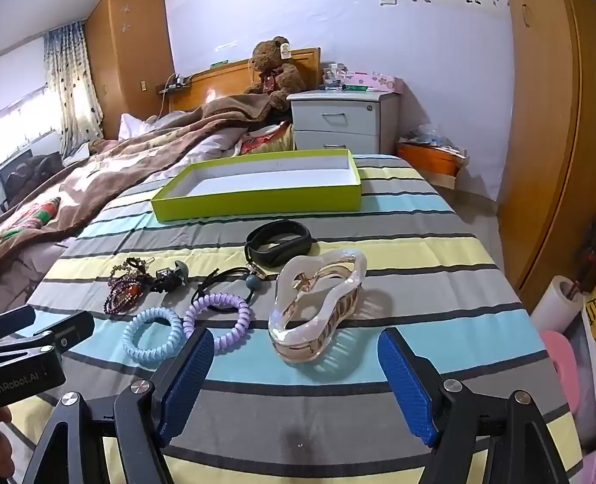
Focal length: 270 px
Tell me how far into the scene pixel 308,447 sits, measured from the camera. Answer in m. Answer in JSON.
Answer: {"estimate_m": 0.111}
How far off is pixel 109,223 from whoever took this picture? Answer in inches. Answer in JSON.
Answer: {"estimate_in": 14.3}
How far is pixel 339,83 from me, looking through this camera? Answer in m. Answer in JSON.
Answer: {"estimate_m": 1.071}
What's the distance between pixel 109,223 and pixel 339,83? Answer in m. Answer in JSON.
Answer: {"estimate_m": 1.115}
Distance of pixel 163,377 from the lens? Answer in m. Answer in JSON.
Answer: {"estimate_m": 0.072}
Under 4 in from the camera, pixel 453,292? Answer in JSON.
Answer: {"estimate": false}
